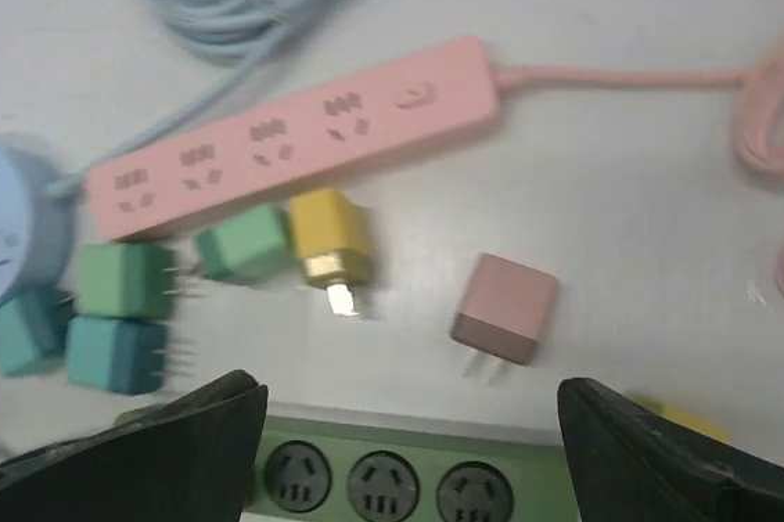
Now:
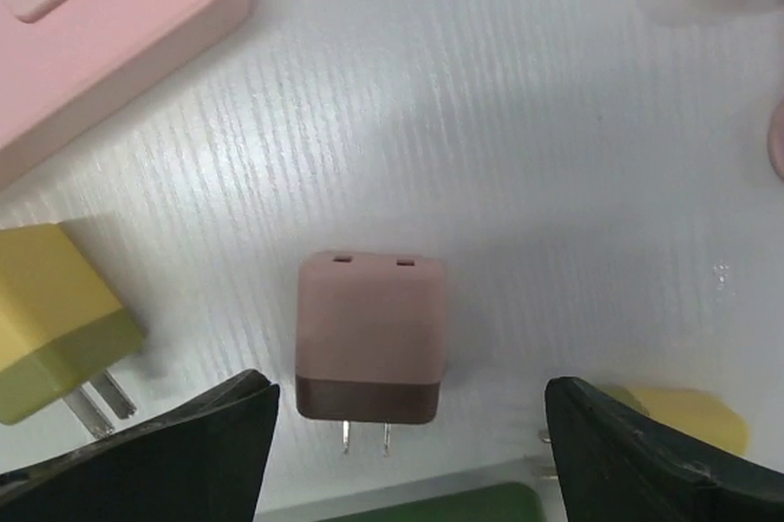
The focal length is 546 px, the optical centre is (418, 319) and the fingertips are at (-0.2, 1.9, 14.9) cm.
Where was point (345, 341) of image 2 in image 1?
[491, 298]
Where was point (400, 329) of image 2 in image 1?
[525, 300]
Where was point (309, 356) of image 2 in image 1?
[468, 302]
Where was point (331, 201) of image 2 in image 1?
[503, 233]
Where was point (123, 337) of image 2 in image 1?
[364, 270]
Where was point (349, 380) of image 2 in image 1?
[486, 321]
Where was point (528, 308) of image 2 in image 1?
[603, 326]
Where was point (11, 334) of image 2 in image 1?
[333, 235]
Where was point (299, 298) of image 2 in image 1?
[473, 269]
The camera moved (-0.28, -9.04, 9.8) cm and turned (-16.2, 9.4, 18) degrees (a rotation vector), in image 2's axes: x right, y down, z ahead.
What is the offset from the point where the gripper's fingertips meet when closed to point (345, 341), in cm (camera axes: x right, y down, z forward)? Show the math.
Same point in image 1: (491, 298)
Lens distortion: small
With the camera's turn undone = (491, 298) rotated by (16.2, -9.4, -18) degrees = (368, 132)
Parallax in y = 132 − 341 = -209 px
Pixels from centre = 132 − 319 = -187 px
Depth = (focal length × move down − pixels from centre × move ahead) / parallax = (546 × (-9.04) − (-187) × 9.8) / (-209) = (-4935.84 − (-1832.6)) / (-209) = -3103.24 / (-209) = 14.8 cm
Right of the camera = (x − centre x) × depth / focal length = (345 − 418) × 14.8 / 546 = -2.0 cm
Down from the camera = (y − centre y) × depth / focal length = (341 − 319) × 14.8 / 546 = 0.6 cm
From the fingertips = (right, down, depth) − fingertips = (-2.0, 0.6, 14.8) − (-0.2, 1.9, 14.9) = (-1.8, -1.3, -0.1) cm
Would the fingertips close on that exact spot? maybe
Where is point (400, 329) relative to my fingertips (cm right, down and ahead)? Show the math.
Same point in image 1: (525, 300)
Lens distortion: small
With the camera's turn undone = (525, 300) rotated by (16.2, -9.4, -18) degrees = (402, 124)
Parallax in y = 124 − 329 = -205 px
Pixels from centre = 124 − 319 = -195 px
Depth = (focal length × move down − pixels from centre × move ahead) / parallax = (546 × (-9.04) − (-195) × 9.8) / (-205) = (-4935.84 − (-1911)) / (-205) = -3024.84 / (-205) = 14.8 cm
Right of the camera = (x − centre x) × depth / focal length = (400 − 418) × 14.8 / 546 = -0.5 cm
Down from the camera = (y − centre y) × depth / focal length = (329 − 319) × 14.8 / 546 = 0.3 cm
From the fingertips = (right, down, depth) − fingertips = (-0.5, 0.3, 14.8) − (-0.2, 1.9, 14.9) = (-0.3, -1.6, -0.1) cm
Would the fingertips close on that exact spot? maybe
